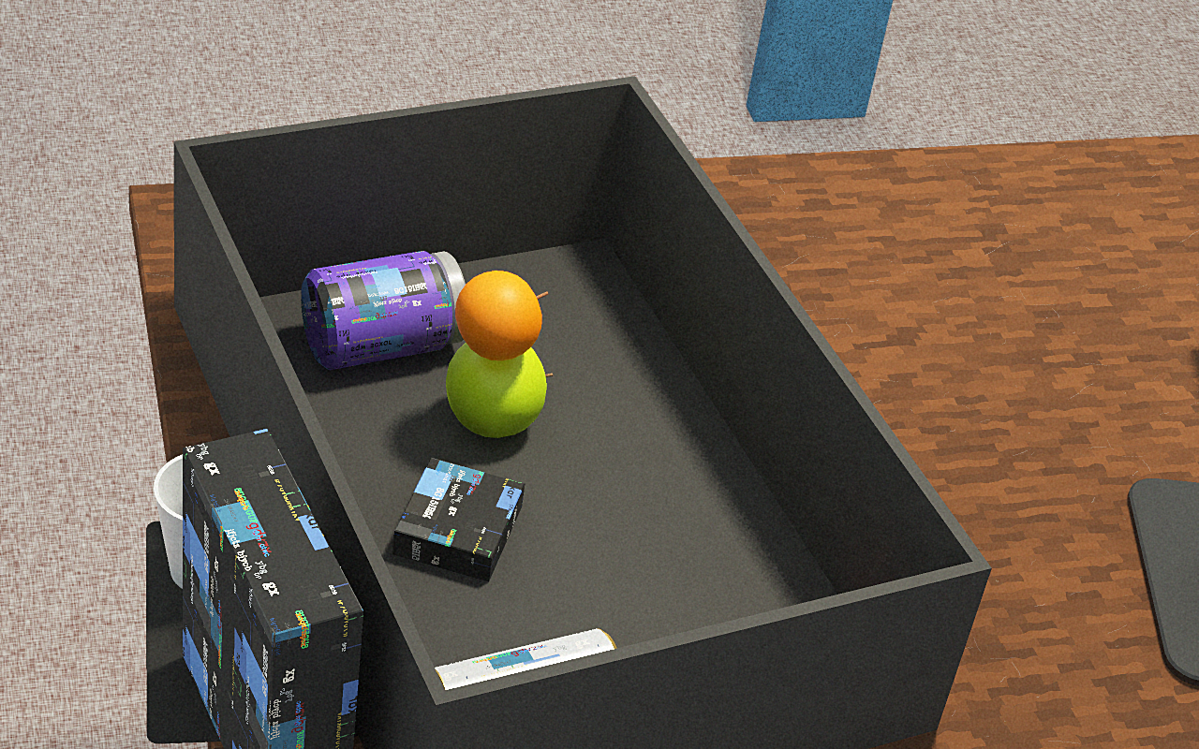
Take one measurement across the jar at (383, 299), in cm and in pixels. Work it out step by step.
Actual size ≈ 8.2 cm
Edges: (376, 258), (393, 358)
Apparent size = √((393 − 376)² + (358 − 258)²) = 101 px
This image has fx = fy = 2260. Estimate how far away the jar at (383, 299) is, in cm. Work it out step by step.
Distance = focal length × actual size / apparent size = 2260 × 8.2 / 101 = 183.5 cm
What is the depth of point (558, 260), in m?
1.99
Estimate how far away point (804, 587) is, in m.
1.72
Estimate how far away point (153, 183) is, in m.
3.50
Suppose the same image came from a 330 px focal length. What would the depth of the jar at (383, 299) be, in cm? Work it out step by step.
Distance = focal length × actual size / apparent size = 330 × 8.2 / 101 = 26.8 cm
